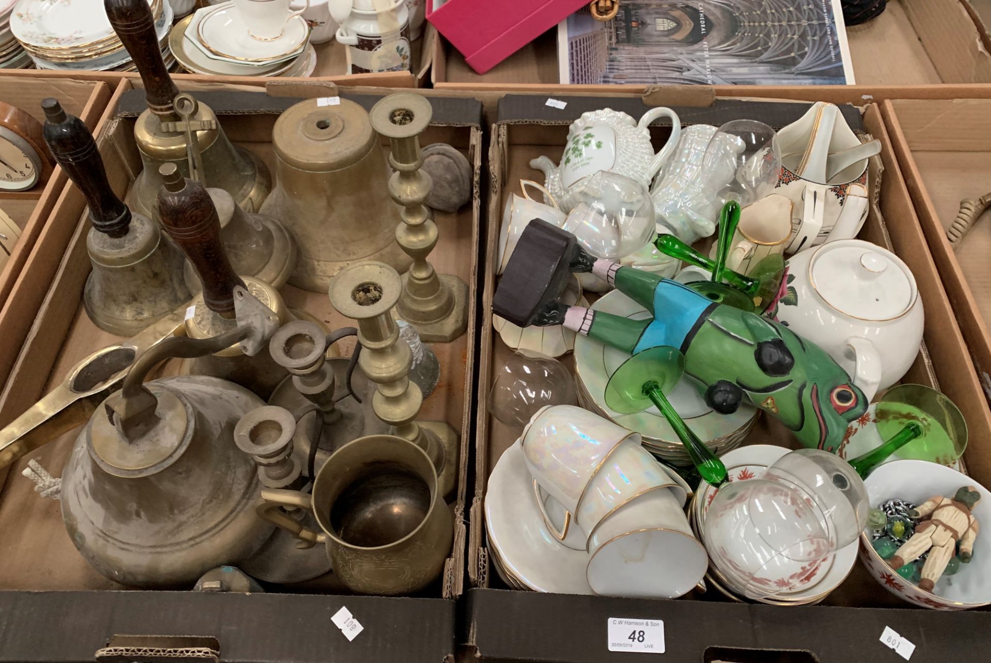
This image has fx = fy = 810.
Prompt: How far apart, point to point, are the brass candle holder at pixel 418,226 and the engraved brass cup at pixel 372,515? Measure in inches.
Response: 9.5

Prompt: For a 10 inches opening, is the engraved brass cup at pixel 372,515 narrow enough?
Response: Yes

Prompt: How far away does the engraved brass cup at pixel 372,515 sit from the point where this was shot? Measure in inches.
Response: 24.1

